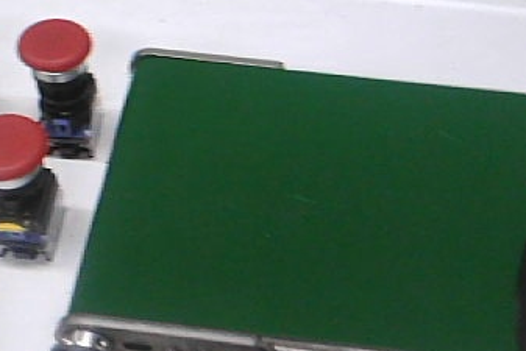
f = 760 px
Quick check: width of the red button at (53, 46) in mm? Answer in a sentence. It measures about 36 millimeters.
